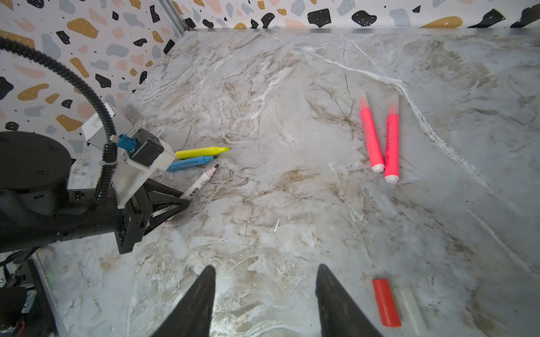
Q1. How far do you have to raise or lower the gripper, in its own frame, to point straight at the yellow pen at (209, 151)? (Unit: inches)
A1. 2 down

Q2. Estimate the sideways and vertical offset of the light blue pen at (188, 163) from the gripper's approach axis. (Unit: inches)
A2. 6 to the left; 3 down

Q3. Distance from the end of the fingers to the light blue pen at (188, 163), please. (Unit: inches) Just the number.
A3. 12

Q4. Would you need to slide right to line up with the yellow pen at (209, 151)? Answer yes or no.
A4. No

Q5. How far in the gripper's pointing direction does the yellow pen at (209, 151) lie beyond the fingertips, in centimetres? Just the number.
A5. 27

